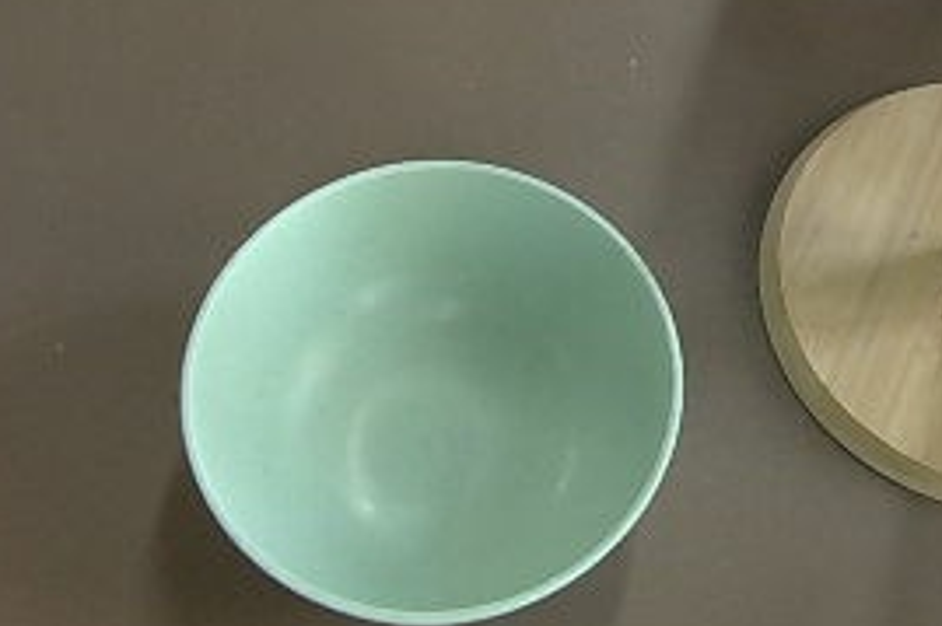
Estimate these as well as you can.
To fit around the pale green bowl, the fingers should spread 133 millimeters.
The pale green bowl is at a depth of 486 millimeters.
